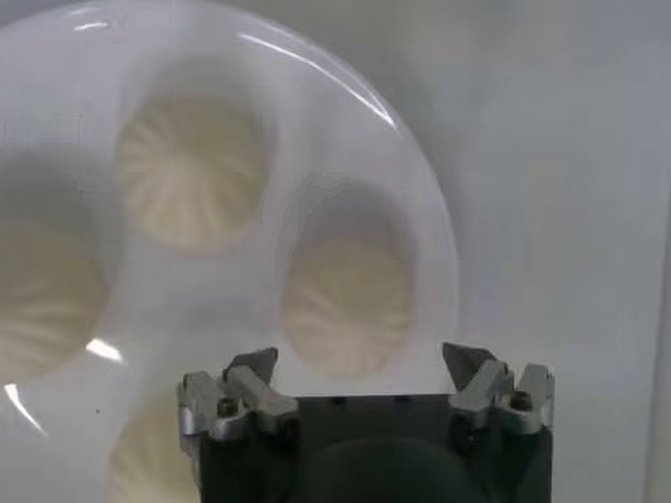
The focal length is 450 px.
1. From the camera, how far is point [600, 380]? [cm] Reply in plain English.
I'd say 33.9 cm.
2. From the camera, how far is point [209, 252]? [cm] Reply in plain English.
I'd say 26.8 cm.
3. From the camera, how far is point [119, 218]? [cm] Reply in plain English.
I'd say 25.5 cm.
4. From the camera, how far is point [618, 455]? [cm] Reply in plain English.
I'd say 34.5 cm.
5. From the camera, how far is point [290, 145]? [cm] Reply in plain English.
I'd say 27.3 cm.
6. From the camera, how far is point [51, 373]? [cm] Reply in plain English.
I'd say 24.8 cm.
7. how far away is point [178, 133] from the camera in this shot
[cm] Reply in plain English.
It's about 25.8 cm away.
